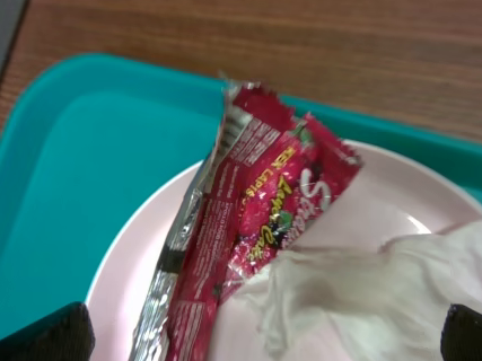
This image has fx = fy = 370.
What move do the gripper fingers need, in their own frame, to reach the tray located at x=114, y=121? Use a full sentence. For the tool tip to get to the tray, move it 0.081 m left, 0.023 m up and 0.119 m forward.
Left of the end effector or right of it, where's the plate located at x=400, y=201? Use a full sentence. Aligning the TCP with the plate requires a shift to the right.
I'd like to know the vertical offset, gripper frame, from my fingers' line to the plate. Use a full sentence. According to the wrist camera, the plate sits relative to the claw's center line at 0.008 m up.
